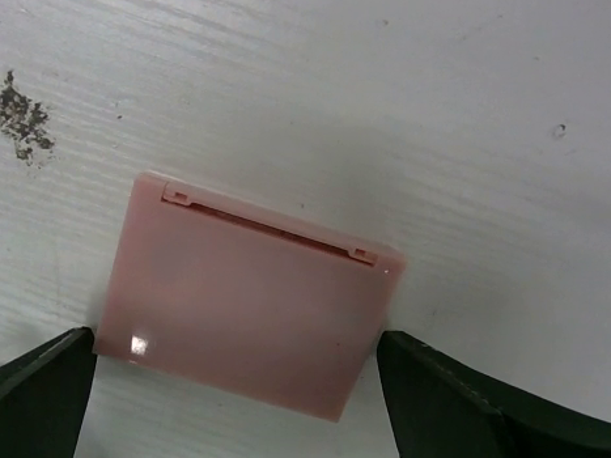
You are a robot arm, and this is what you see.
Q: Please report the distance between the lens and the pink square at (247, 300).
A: Approximately 146 millimeters
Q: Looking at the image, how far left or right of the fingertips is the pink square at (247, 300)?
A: Right: 4 millimeters
